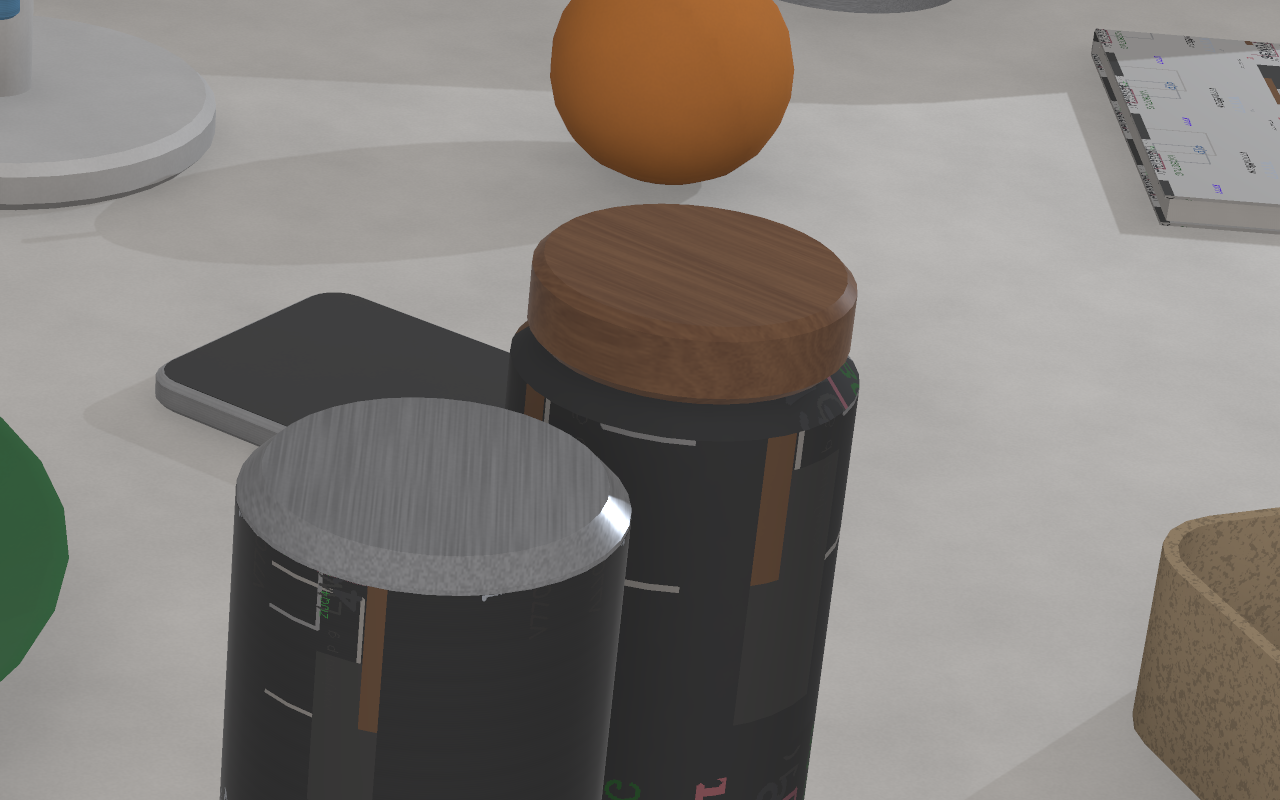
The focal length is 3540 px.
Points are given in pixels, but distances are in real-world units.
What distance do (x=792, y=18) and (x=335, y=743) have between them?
64.8cm

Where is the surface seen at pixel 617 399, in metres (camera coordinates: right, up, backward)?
(-0.004, 0.000, -0.624)

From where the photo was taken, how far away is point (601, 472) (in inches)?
23.44

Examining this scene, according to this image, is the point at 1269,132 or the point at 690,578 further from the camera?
the point at 1269,132

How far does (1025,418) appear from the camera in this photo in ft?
3.019

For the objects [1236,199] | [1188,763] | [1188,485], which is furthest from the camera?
[1236,199]

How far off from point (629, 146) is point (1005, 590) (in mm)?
235

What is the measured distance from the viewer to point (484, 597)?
56.3 centimetres

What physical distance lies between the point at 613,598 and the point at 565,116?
0.457 meters

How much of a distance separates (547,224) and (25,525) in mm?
272

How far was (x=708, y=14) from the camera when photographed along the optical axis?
1.007m

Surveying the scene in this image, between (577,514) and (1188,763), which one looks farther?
(1188,763)

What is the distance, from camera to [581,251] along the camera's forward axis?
640mm

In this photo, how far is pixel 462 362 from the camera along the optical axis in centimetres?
89.9

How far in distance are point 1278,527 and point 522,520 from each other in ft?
0.868

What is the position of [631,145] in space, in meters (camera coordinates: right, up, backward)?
(-0.002, 0.073, -1.015)

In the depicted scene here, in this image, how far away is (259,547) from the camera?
0.574 metres

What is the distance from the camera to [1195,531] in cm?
77.5

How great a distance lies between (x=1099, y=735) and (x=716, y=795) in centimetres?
14.9

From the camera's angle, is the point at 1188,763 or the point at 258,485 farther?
the point at 1188,763

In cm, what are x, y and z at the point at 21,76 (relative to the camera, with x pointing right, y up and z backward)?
(-17.8, 9.3, -101.9)

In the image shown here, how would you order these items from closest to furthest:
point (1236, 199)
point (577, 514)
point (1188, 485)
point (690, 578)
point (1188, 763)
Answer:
point (577, 514), point (690, 578), point (1188, 763), point (1188, 485), point (1236, 199)

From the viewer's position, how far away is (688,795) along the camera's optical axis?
0.652 m
